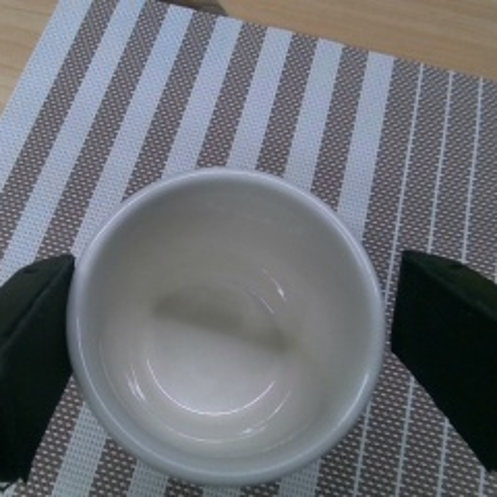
point-to-point distance the placemat at (473, 170)–the white cup at (226, 307) (cm) = 13.7
the white cup at (226, 307) range from camera (cm) = 10.2
the white cup at (226, 307) width across (cm) = 5.5
the placemat at (473, 170) depth value (cm) = 17.9
